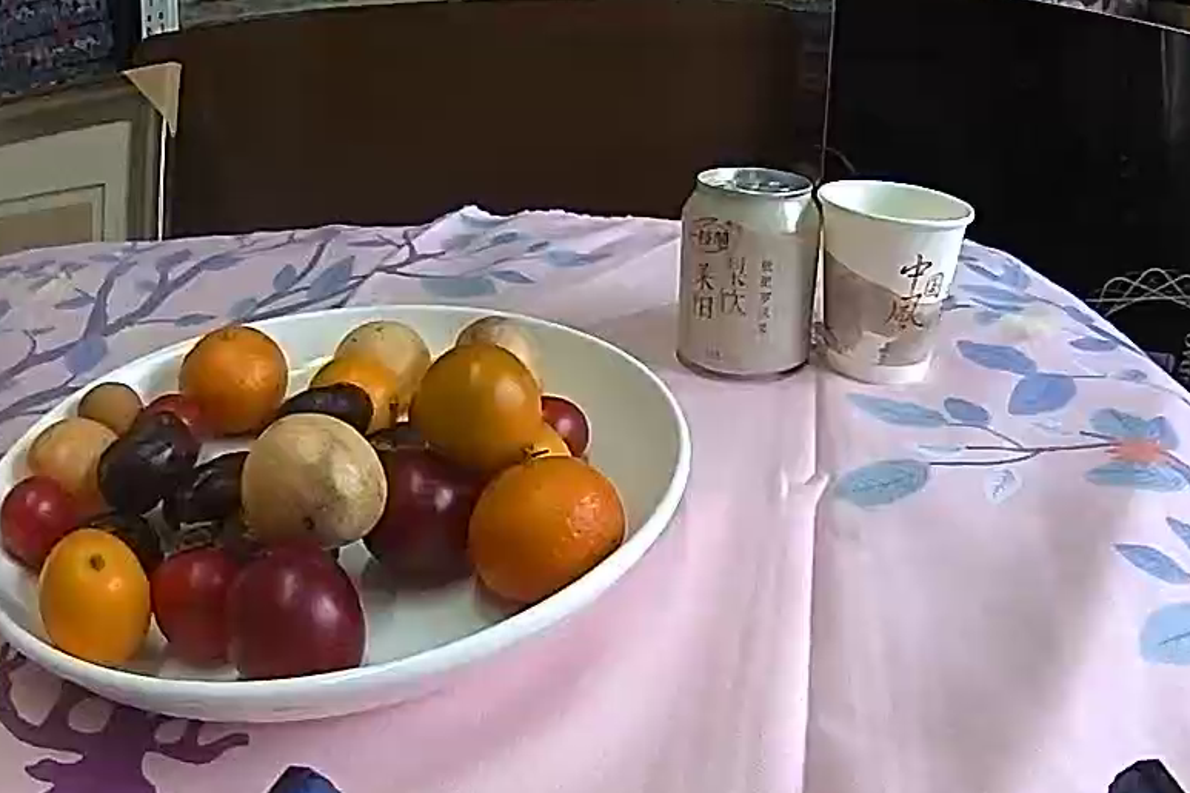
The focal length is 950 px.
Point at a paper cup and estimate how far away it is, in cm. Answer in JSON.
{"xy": [889, 233], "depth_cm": 39.7}
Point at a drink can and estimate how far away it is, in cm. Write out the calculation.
Pixel: (752, 219)
Opposite edges: (680, 269), (815, 274)
Size in pixels = sqrt((815 - 680)^2 + (274 - 269)^2) = 135 px
Real size: about 6.2 cm
Distance = focal length * real size / size in pixels = 950 * 6.2 / 135 = 43.6 cm
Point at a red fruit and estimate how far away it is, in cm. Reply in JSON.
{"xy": [290, 608], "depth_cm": 22.0}
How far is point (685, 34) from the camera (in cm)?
108.3
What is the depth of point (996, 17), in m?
1.005
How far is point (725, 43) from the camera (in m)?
1.091
